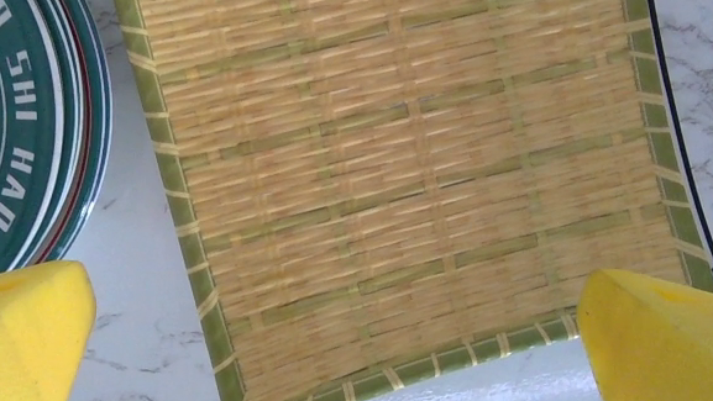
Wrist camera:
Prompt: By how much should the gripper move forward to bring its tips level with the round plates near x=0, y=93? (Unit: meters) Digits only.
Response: 0.088

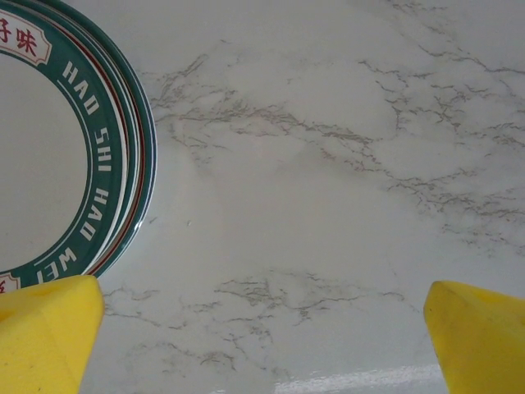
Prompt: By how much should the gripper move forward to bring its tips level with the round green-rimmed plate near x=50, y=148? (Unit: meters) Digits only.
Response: 0.114

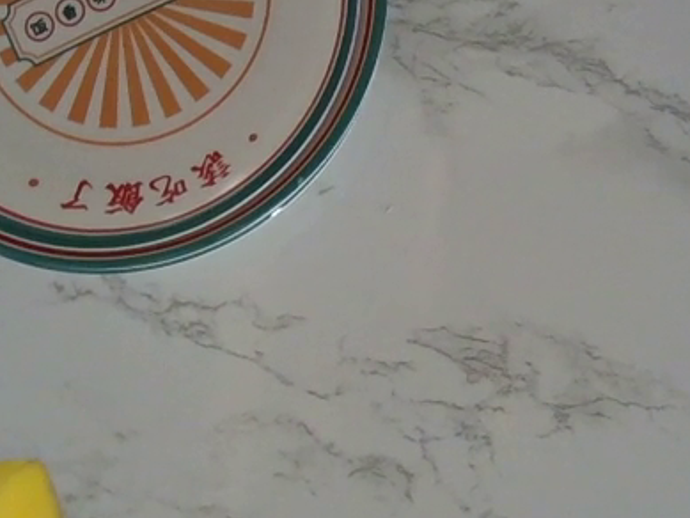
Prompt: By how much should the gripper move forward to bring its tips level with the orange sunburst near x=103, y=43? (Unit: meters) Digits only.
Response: 0.194

